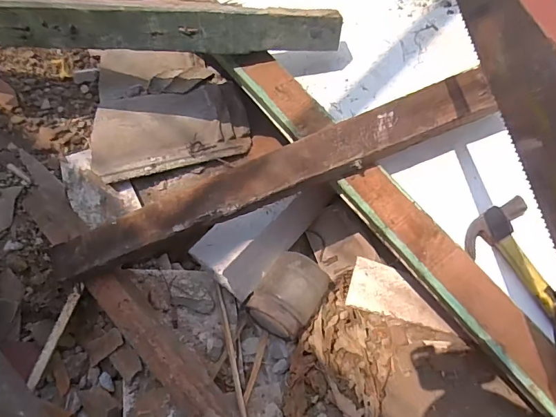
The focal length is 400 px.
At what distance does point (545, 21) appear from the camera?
549mm

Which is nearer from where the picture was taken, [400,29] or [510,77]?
[510,77]

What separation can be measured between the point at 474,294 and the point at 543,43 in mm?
299

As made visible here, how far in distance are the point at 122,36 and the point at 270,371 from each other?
21.79 inches

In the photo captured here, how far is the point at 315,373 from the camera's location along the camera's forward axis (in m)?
0.64

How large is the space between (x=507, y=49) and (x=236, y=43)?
364mm

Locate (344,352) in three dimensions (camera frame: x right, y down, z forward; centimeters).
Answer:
(10.6, 23.0, 64.7)

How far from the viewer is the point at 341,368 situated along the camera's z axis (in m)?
0.64

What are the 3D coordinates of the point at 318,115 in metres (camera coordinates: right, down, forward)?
(0.057, -0.131, 0.569)

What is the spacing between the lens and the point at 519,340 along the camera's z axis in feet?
1.54

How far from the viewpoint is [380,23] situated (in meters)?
0.64

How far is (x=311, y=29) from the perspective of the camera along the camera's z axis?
1.840 feet

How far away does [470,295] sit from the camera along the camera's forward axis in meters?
0.49

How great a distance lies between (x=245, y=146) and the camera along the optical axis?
76.5cm

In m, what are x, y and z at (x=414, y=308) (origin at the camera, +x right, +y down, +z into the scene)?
(0.216, 0.160, 0.644)

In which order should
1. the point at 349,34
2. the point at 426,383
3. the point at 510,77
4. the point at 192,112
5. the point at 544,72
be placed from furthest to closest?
the point at 192,112 → the point at 349,34 → the point at 426,383 → the point at 510,77 → the point at 544,72

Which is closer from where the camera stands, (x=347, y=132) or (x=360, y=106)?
(x=347, y=132)

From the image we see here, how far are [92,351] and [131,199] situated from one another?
0.25 m

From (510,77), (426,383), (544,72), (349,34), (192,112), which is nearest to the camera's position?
(544,72)

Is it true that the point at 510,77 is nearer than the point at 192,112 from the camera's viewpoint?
Yes

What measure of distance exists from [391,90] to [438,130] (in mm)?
132

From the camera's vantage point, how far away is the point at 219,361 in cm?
63.8

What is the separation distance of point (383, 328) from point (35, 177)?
2.024 ft
